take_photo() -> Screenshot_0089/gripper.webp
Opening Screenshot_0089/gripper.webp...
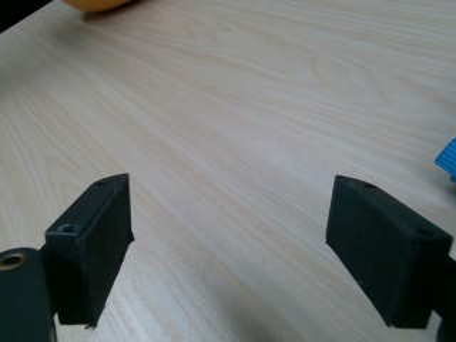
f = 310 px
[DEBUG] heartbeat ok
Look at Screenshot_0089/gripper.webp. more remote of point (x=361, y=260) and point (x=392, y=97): point (x=392, y=97)
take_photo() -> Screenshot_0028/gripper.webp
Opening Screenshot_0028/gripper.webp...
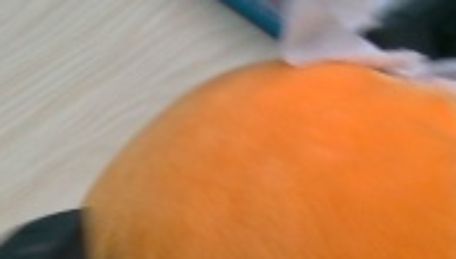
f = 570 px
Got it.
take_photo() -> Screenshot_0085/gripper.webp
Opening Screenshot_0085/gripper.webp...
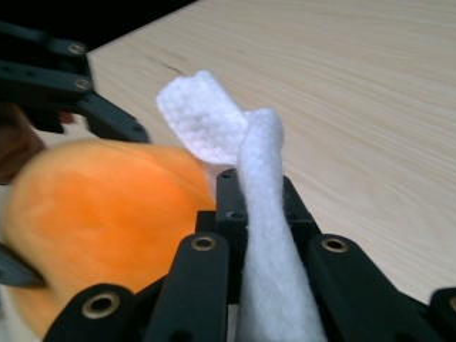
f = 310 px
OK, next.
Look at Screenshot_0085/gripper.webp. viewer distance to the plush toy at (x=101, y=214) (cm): 10.4
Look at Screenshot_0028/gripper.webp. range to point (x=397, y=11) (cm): 13.8
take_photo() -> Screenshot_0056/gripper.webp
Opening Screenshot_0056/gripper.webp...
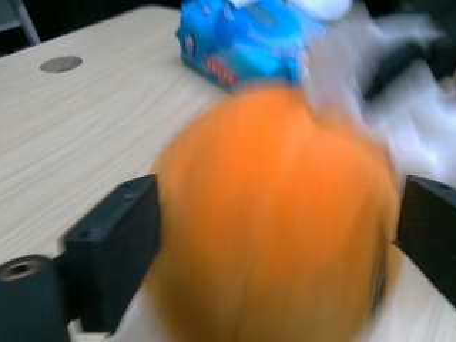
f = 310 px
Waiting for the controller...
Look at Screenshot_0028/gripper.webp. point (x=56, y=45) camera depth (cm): 29.3
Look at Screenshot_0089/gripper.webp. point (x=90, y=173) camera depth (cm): 20.5
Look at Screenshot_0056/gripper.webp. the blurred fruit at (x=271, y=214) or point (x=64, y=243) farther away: blurred fruit at (x=271, y=214)
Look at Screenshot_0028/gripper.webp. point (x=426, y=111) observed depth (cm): 9.3
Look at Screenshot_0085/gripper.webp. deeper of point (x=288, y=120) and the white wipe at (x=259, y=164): point (x=288, y=120)
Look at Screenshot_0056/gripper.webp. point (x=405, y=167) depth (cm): 11.6
